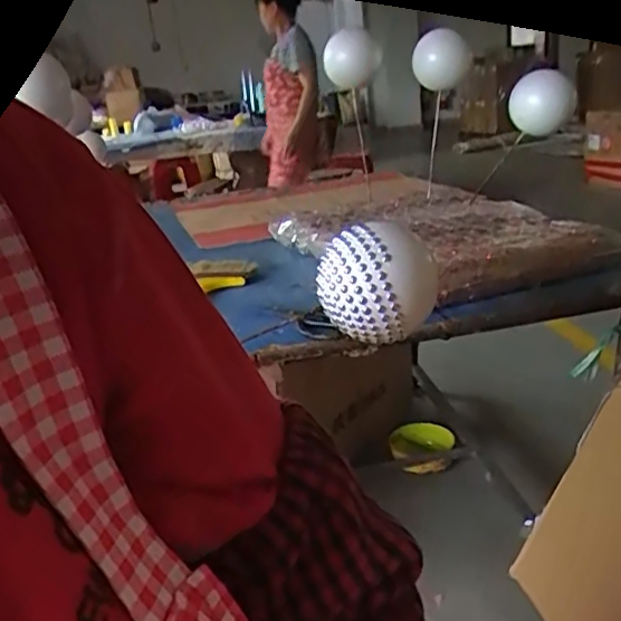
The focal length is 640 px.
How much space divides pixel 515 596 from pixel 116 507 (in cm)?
118.6

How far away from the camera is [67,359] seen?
0.555ft

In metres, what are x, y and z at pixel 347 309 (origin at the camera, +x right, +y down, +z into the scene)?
(0.035, -0.001, 0.599)

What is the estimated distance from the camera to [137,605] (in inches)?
6.46

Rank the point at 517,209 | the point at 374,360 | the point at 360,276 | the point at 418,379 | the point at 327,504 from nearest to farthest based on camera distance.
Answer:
the point at 327,504 → the point at 360,276 → the point at 517,209 → the point at 374,360 → the point at 418,379

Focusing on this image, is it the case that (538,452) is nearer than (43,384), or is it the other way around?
(43,384)

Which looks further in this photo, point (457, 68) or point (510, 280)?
point (457, 68)

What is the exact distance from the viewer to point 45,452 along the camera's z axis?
0.165 meters

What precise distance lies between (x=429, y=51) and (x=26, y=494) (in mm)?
1328

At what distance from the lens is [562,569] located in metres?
0.903

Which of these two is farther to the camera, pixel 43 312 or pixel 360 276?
pixel 360 276

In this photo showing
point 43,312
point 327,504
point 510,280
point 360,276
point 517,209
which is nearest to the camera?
point 43,312

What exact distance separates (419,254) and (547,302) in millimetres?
368

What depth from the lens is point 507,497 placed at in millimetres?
1497

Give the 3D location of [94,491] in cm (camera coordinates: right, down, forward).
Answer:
(-5.8, 4.9, 17.3)

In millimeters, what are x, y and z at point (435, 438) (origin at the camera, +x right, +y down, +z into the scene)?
(343, 352, 1774)

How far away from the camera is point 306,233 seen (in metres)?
1.177

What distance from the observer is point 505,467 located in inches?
65.75

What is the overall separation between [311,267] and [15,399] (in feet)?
3.419

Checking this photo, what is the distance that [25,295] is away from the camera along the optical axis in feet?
0.534

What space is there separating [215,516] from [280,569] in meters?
0.044

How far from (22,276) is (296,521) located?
13.2 cm

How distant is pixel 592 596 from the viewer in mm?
856
